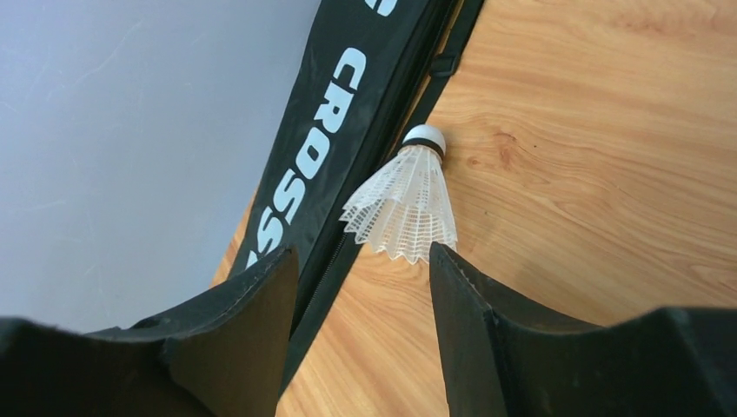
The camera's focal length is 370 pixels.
Q1. Would a 7cm advance of the TCP along its approach vector fall short of the shuttlecock?
A1. nope

Q2. Which way should I jog the tool to line it up with the shuttlecock, left or right? Tell me briefly.
A2. right

Q3. I need the approach-axis distance from the fingertips to the bag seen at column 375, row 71. Tell me briefly.
A3. 20cm more.

Q4. gripper to the bag: go left or go right? Answer in a sentence.
A4. Pretty sure it's right.

